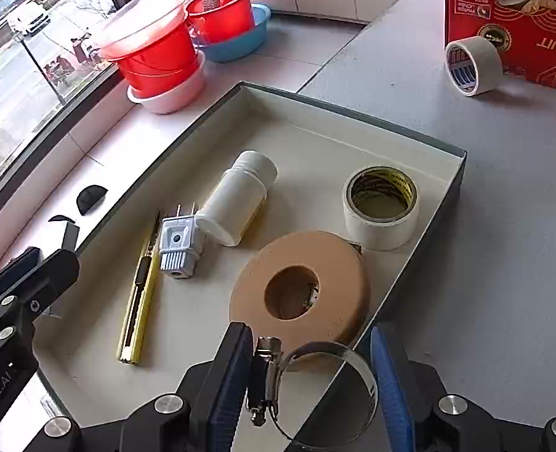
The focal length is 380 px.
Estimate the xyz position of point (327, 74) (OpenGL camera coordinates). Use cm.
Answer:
(4.8, 15.3, -36.0)

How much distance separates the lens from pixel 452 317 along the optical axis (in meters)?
0.205

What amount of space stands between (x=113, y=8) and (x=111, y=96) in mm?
379

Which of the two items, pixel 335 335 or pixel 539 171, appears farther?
pixel 539 171

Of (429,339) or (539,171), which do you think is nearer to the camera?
(429,339)

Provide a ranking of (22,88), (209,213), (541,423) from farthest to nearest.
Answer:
(22,88) > (209,213) > (541,423)

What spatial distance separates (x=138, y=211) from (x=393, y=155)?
0.203m

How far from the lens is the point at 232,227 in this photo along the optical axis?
24.1cm

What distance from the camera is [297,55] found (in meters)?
1.363

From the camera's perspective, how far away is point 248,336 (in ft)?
0.371

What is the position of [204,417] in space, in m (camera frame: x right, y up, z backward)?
(-0.017, -0.041, -0.075)

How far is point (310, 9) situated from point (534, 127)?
139.9cm

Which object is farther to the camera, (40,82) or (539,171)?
(40,82)

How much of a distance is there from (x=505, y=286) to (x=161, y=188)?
0.264 meters

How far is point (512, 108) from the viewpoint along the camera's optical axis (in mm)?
282

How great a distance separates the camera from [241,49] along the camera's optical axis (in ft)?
4.627

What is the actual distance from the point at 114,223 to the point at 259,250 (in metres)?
0.124

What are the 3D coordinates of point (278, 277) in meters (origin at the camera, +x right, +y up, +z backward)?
(0.000, -0.030, -0.220)

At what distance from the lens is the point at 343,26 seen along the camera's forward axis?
1.407 metres

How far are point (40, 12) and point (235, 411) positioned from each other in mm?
1587

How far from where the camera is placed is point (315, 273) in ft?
0.677

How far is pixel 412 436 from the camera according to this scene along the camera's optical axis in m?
0.068

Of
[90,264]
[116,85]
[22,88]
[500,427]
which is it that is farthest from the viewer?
[116,85]
